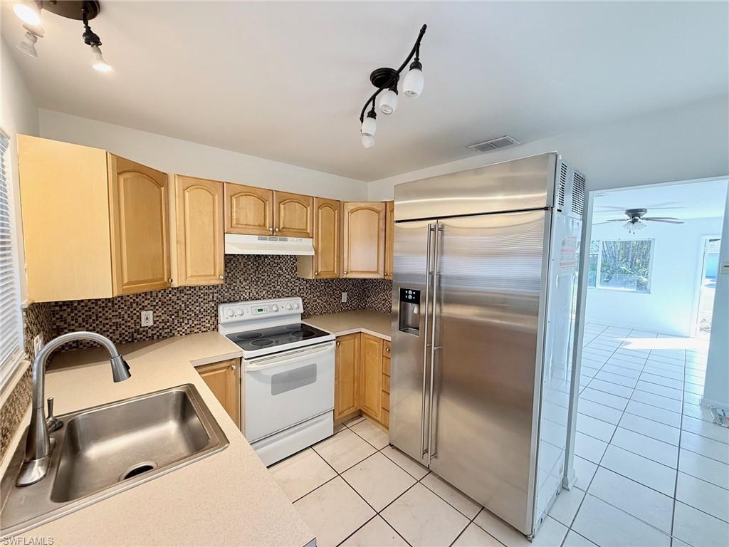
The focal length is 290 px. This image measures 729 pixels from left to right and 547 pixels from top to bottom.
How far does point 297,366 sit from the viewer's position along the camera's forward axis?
2309 millimetres

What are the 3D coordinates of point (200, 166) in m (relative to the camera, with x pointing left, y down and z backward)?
(1.33, -0.87, -2.38)

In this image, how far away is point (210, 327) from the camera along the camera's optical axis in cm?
250

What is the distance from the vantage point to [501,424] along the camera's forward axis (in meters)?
1.71

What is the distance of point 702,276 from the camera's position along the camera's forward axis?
5.71 meters

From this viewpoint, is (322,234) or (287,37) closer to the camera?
(287,37)

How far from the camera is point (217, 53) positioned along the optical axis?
4.14 feet

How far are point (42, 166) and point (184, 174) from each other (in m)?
0.92

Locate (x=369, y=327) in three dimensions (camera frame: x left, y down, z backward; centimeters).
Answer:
(-4, 51, -278)

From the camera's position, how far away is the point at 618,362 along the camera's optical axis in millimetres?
4371

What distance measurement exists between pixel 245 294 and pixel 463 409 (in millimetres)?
2018

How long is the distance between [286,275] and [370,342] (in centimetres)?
106

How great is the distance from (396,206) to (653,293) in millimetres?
7158

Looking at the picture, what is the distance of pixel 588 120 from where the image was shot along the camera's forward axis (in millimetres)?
1831

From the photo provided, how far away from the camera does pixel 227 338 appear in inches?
92.4

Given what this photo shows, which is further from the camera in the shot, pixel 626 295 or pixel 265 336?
pixel 626 295

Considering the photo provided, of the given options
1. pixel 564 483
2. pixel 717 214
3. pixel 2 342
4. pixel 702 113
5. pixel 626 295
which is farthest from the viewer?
pixel 626 295

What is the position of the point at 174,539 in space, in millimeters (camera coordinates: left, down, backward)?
(467, 652, -719)

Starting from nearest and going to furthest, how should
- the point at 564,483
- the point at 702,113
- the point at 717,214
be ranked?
the point at 702,113, the point at 564,483, the point at 717,214

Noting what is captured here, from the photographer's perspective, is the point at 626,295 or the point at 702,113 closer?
the point at 702,113

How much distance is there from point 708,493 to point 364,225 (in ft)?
10.5

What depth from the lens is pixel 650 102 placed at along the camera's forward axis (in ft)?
5.19

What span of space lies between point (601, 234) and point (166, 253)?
8330 millimetres
